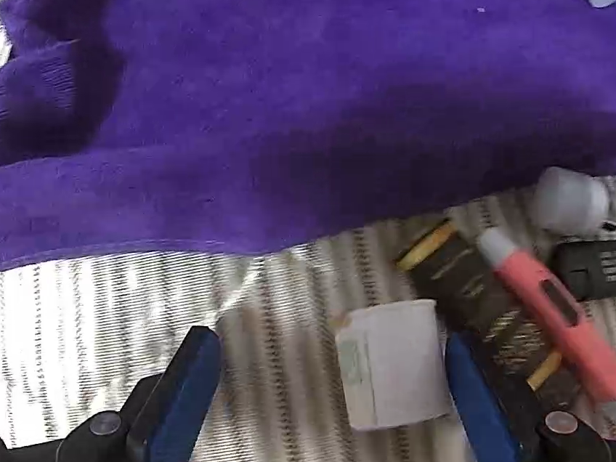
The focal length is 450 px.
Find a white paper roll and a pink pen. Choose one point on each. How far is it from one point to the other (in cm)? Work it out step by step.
White paper roll: at (394, 374), depth ≈ 10.6 cm
Pink pen: at (559, 319), depth ≈ 12.5 cm
Difference across the image ≈ 5.7 cm
Depth difference = 12.5 - 10.6 = 1.9 cm
Distance = √(difference across the image² + depth difference²) = √(5.7² + 1.9²) = 6.0 cm
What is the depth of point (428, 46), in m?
0.172
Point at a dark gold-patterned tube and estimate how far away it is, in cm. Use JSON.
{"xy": [494, 319], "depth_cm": 12.8}
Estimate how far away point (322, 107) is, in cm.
15.4
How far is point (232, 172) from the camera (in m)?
0.109
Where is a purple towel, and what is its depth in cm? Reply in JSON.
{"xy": [341, 65], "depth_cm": 16.2}
